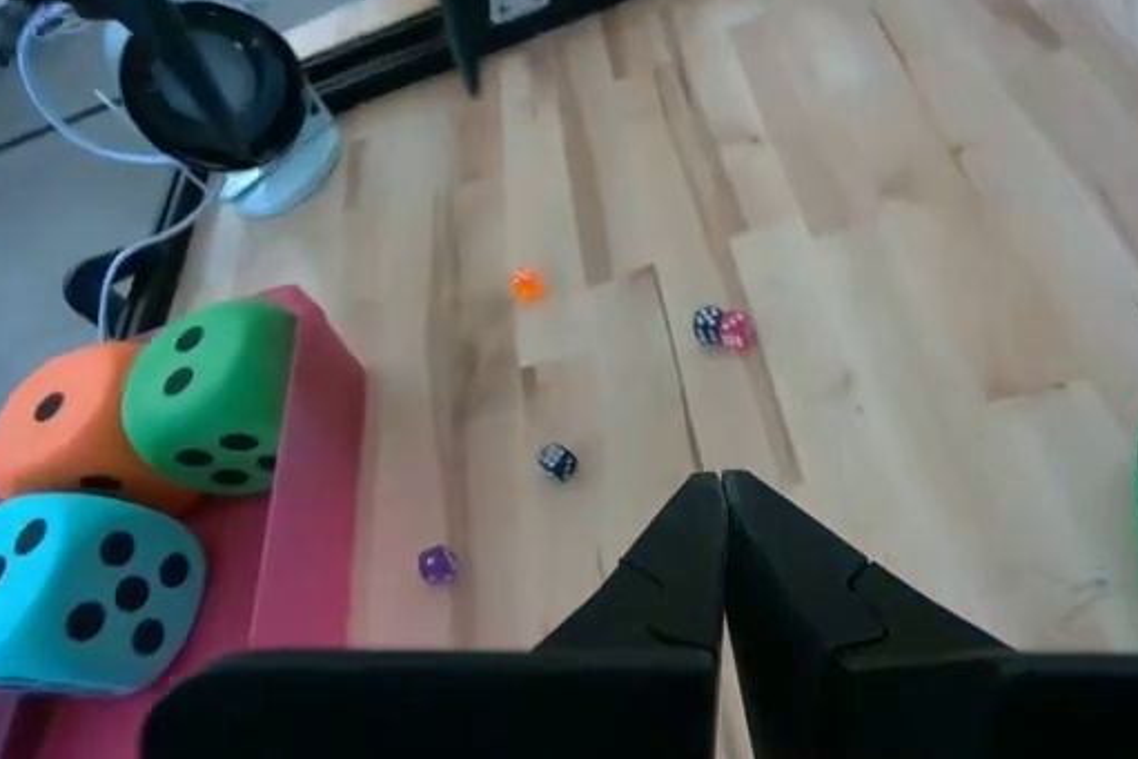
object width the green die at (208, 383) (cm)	8.3
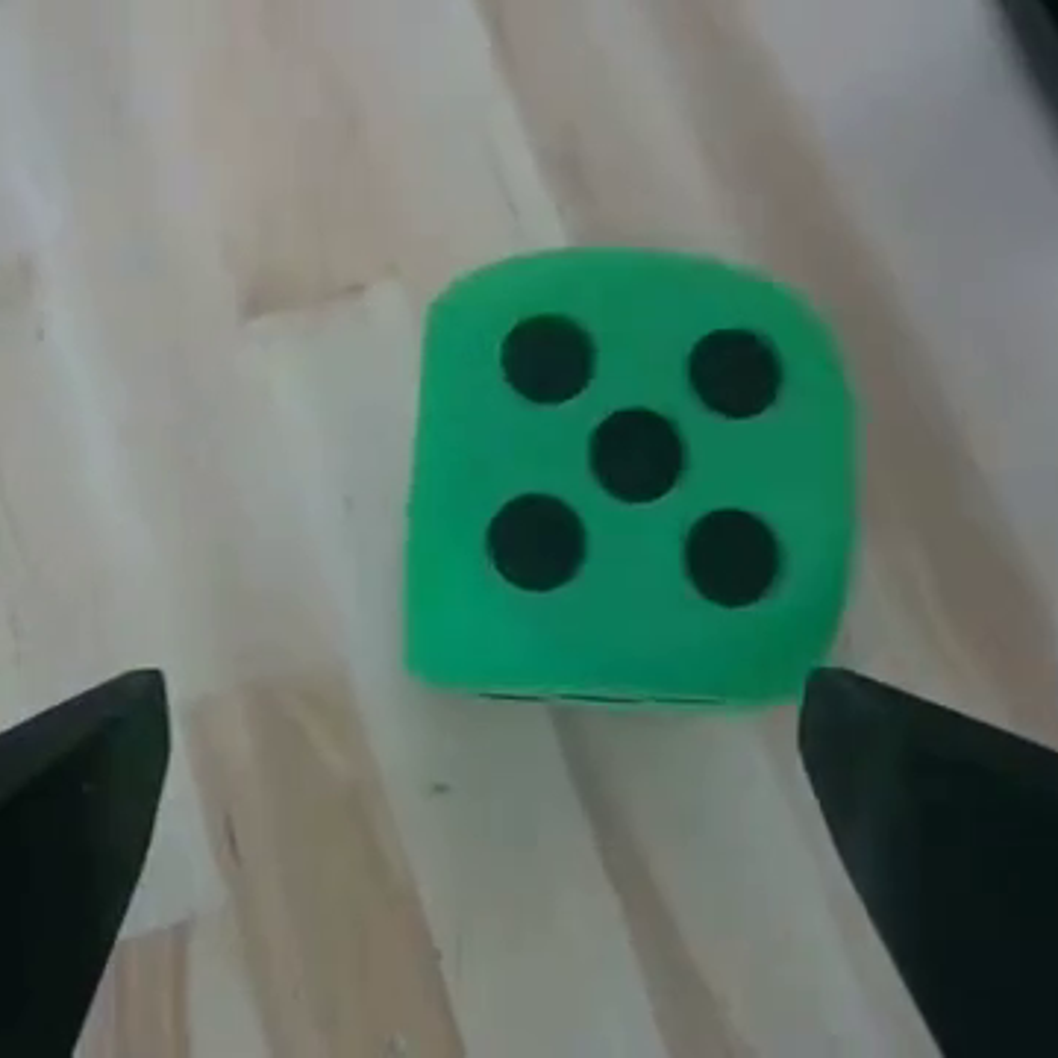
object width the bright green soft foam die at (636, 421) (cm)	7.4
